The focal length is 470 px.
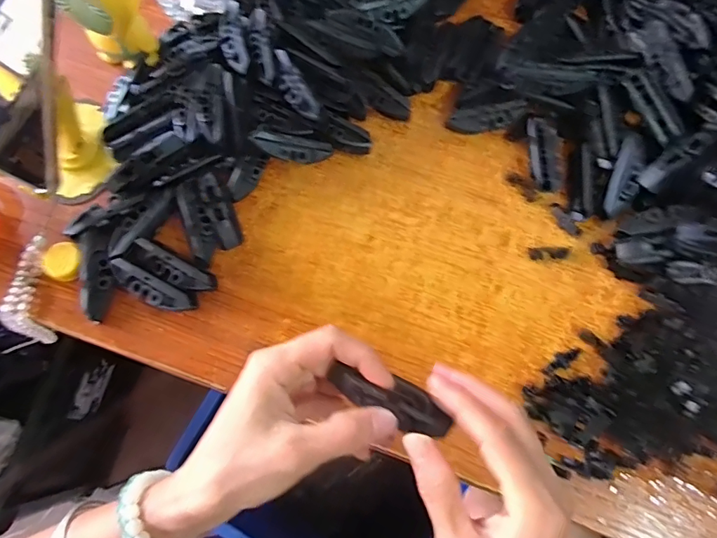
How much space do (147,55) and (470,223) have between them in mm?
329

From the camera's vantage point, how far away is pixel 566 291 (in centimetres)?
39.2

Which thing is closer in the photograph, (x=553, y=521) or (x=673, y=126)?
(x=553, y=521)

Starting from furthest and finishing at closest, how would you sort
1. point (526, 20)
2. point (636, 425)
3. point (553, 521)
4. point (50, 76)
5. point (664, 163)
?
1. point (526, 20)
2. point (664, 163)
3. point (636, 425)
4. point (50, 76)
5. point (553, 521)

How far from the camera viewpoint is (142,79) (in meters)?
0.399

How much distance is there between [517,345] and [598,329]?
0.067m

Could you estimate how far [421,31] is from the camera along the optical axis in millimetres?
440

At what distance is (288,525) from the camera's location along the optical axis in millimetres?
660

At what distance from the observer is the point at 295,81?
387 millimetres

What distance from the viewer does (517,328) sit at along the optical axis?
38.0cm

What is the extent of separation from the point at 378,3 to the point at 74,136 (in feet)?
0.943

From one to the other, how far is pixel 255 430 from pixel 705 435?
31.8cm

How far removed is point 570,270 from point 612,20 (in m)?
0.256

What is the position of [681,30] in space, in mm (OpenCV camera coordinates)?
(279, -207, 420)

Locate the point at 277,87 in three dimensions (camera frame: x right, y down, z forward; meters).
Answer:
(-0.068, -0.152, 0.389)

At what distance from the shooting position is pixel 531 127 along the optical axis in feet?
1.345

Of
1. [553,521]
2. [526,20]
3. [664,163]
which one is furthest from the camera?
[526,20]

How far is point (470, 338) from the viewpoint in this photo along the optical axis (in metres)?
0.376

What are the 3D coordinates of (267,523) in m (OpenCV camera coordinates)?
(-0.129, 0.359, 0.656)

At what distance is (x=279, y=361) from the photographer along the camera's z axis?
0.778 ft

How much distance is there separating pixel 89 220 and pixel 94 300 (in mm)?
65

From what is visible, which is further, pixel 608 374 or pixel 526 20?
pixel 526 20

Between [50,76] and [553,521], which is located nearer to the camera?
[553,521]
